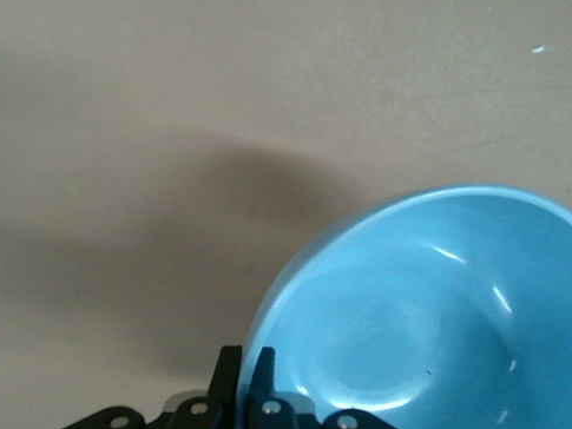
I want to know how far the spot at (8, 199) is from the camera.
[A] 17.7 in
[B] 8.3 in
B

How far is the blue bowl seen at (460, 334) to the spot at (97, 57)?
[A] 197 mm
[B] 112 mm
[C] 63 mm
A

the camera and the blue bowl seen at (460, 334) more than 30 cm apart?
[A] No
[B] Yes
A

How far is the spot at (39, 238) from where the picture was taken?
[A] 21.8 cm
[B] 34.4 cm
A

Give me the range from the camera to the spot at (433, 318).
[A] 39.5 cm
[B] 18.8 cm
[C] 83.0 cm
B

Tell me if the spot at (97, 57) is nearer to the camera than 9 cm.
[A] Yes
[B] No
B

